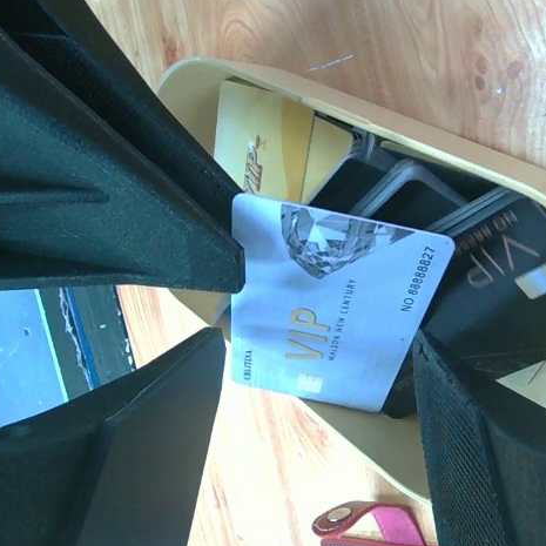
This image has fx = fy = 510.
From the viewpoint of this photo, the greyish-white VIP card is 12.7 cm away.
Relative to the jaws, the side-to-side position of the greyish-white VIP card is 0.8 cm right.
